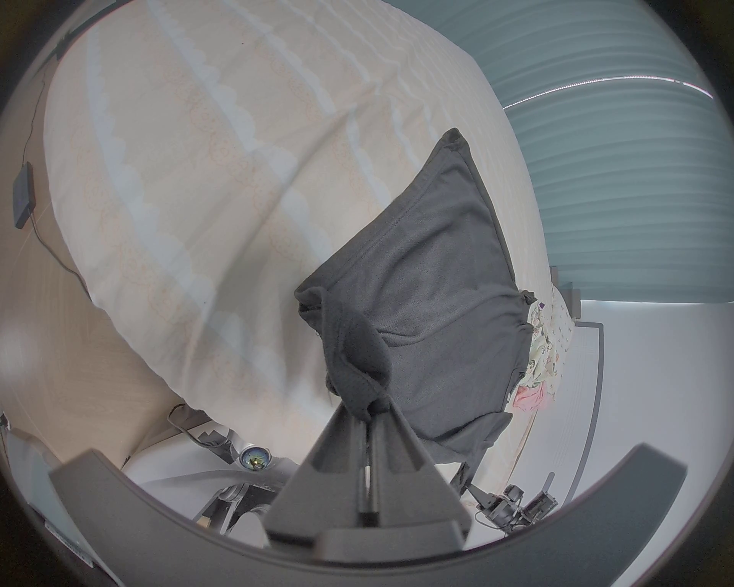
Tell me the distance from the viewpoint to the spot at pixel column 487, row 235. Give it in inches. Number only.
11.1
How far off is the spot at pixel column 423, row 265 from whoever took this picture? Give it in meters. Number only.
0.182
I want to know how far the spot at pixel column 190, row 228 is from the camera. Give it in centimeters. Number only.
8.0
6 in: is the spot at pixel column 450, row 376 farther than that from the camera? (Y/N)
Y
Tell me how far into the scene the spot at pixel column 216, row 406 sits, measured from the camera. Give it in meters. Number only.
0.089
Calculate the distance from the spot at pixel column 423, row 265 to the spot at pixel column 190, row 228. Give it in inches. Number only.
7.0
